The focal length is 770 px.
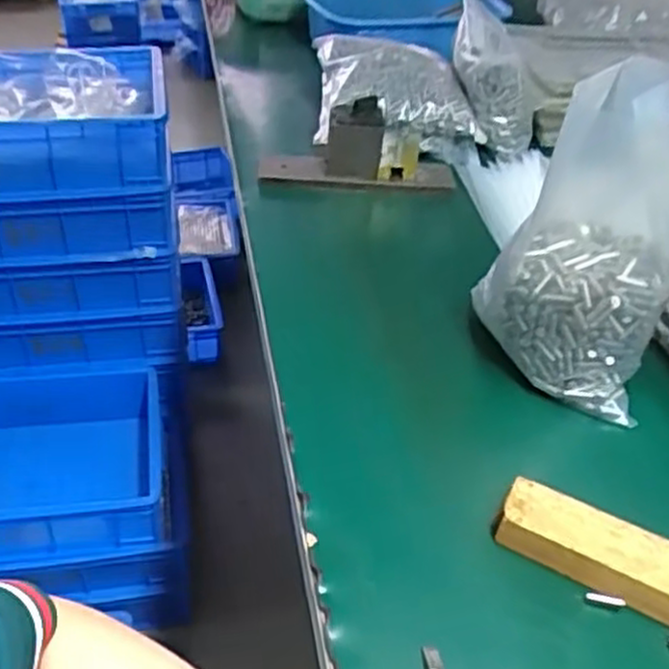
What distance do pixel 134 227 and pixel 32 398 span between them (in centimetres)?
35.0

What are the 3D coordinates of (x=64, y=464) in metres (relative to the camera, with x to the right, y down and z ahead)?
(-0.469, 0.225, 1.290)

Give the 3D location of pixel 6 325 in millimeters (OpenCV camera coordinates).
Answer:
(-512, -14, 1171)

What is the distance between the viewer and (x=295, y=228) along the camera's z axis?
836 mm

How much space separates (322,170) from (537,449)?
39.8 cm

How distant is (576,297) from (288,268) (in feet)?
1.261

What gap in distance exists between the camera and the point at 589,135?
546mm

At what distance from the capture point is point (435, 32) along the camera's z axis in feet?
3.609

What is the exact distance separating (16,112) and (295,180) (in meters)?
0.525

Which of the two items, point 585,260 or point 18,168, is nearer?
point 585,260

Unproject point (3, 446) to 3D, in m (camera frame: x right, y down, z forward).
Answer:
(-0.563, 0.189, 1.259)

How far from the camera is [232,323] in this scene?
5.788ft

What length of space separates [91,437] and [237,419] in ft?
1.382

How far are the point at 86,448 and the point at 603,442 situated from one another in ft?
3.008

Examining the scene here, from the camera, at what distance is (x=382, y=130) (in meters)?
0.801

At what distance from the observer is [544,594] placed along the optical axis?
44.2 cm

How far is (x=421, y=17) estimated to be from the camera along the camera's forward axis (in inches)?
42.93

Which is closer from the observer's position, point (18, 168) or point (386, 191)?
point (386, 191)

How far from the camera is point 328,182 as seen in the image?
83.9cm

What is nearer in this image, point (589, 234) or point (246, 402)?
point (589, 234)

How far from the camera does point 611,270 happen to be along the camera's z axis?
55.8cm

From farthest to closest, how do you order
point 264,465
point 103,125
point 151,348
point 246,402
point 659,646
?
point 246,402
point 264,465
point 151,348
point 103,125
point 659,646

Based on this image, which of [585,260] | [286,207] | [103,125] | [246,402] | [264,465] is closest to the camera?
[585,260]
